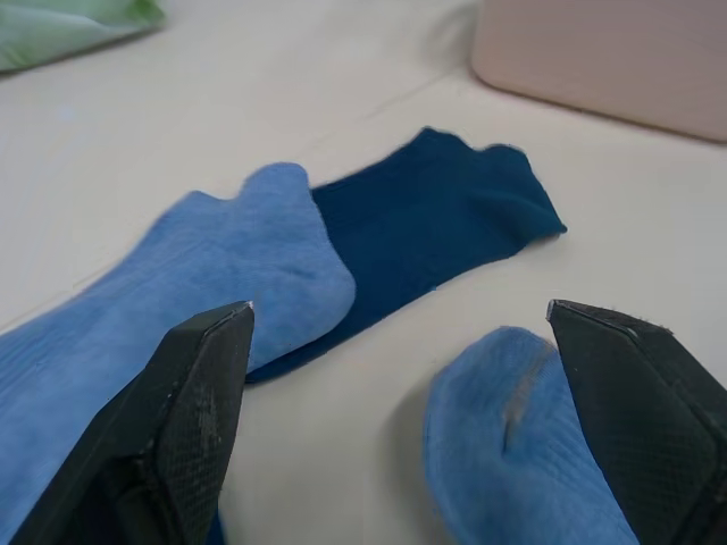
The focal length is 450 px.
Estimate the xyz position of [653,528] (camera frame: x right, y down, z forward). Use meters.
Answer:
(0.044, 0.039, 0.067)

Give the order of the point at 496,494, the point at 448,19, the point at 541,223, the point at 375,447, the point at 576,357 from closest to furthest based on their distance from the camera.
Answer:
the point at 576,357, the point at 496,494, the point at 375,447, the point at 541,223, the point at 448,19

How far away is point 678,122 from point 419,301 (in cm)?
23.0

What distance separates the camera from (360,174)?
0.760 ft

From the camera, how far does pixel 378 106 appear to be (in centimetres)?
28.5

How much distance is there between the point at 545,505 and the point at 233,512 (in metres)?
0.09

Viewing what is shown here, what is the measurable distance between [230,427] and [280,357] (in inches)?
2.92

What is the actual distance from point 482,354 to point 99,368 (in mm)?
122

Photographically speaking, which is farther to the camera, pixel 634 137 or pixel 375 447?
pixel 634 137

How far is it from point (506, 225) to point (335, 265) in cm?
8.4

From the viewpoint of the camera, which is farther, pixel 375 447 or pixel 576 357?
pixel 375 447

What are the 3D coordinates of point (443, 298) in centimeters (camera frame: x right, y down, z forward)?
(3.4, 1.1, 18.7)

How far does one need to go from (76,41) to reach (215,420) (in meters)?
0.31

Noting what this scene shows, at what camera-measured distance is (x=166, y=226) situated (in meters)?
0.19

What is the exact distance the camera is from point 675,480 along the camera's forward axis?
0.06 m

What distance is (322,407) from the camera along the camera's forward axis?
0.498 feet

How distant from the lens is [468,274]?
0.643 ft

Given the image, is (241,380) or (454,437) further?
(454,437)

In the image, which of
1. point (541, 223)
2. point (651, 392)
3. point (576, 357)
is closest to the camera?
point (651, 392)

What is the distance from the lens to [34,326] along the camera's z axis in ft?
0.50

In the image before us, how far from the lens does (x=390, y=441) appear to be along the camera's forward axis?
0.476 feet

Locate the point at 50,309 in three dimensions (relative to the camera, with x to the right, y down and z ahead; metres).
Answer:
(-0.116, 0.014, 0.166)

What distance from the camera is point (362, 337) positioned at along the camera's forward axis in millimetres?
172
